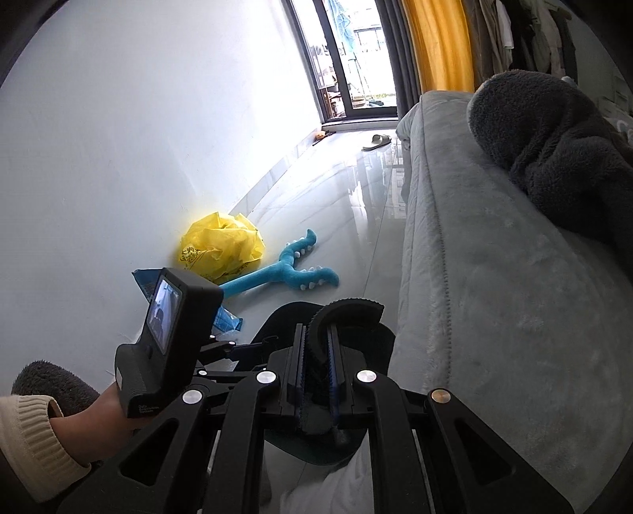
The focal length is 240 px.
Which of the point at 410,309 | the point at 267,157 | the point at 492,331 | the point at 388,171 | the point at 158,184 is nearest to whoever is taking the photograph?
the point at 492,331

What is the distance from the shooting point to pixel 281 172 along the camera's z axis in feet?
4.81

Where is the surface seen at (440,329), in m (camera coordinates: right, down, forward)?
(0.089, 0.045, 0.154)

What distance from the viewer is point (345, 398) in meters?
0.07

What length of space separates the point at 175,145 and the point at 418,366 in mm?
1049

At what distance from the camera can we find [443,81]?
112.7 cm

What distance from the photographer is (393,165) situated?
122.9 centimetres

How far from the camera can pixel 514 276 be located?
0.484 ft

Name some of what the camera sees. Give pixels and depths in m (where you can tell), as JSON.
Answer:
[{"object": "slipper", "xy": [376, 141], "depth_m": 1.475}, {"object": "white wall", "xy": [119, 158]}]

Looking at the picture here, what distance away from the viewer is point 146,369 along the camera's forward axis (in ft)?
0.43

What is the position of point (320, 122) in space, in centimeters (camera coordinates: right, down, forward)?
(3.3, -130.1, 191.8)

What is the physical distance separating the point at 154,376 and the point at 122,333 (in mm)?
791

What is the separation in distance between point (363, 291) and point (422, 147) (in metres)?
0.45

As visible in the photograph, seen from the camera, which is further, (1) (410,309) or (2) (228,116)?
(2) (228,116)

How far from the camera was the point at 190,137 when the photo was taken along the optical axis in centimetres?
82.3

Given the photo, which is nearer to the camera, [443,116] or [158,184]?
[443,116]

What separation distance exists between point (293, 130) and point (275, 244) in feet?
3.47

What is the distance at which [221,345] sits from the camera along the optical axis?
0.785 ft
